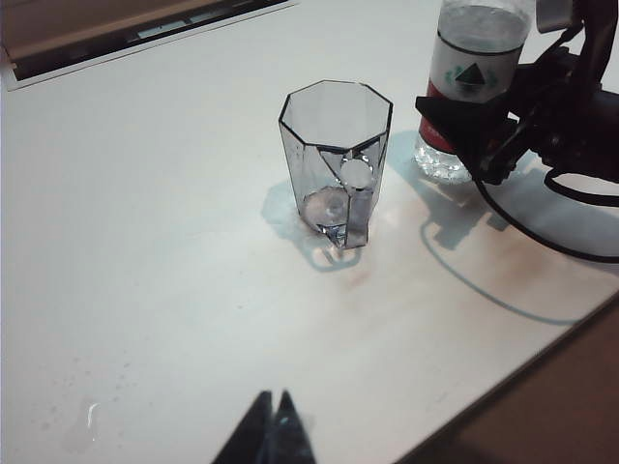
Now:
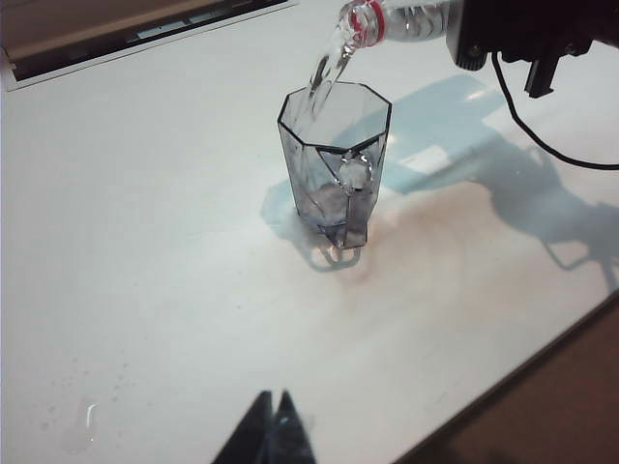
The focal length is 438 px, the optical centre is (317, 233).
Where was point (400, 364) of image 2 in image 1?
[401, 365]
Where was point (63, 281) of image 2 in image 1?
[63, 281]
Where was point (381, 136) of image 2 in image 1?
[382, 136]
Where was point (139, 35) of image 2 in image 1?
[140, 34]
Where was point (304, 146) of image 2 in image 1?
[305, 146]
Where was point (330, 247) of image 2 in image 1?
[331, 248]
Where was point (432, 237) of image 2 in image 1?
[433, 237]
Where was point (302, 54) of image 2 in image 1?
[302, 54]
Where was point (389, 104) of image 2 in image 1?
[390, 104]
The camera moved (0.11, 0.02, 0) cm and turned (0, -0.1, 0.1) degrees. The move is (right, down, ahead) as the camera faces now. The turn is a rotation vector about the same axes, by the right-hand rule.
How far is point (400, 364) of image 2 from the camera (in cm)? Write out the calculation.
In image 1: (401, 365)
Lens distortion: small
Corrected for the turn = (401, 365) rotated by (0, 0.1, -0.1) degrees = (402, 365)
Parallax in x = 402 − 400 = 2 px, too small to triangulate
Depth by eye ≈ 30.0 cm
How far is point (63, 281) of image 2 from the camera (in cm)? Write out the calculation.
In image 1: (63, 281)
Lens distortion: small
Corrected for the turn = (63, 281) rotated by (0, 0.1, -0.1) degrees = (64, 281)
Parallax in x = 64 − 63 = 1 px, too small to triangulate
Depth by eye ≈ 34.6 cm
